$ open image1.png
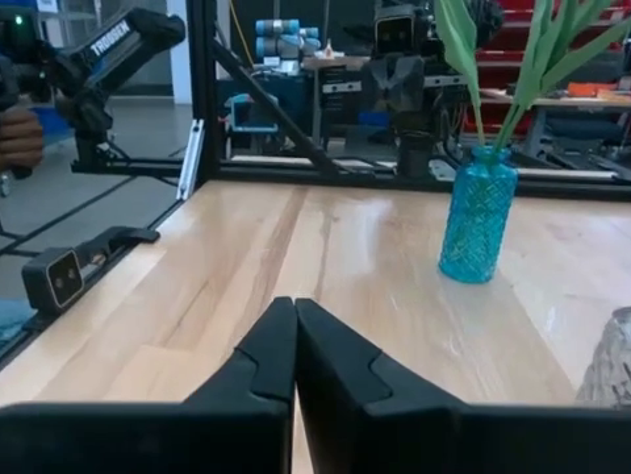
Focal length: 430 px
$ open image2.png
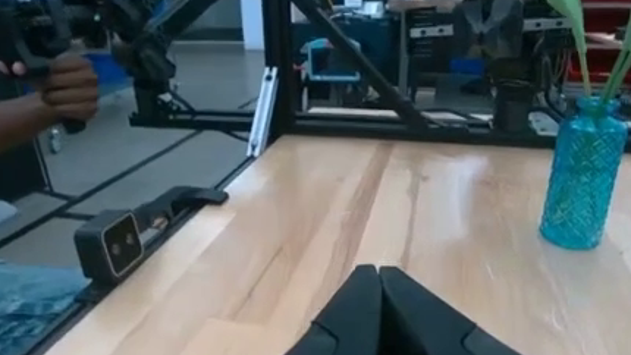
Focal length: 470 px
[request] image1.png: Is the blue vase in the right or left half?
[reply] right
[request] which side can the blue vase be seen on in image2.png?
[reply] right
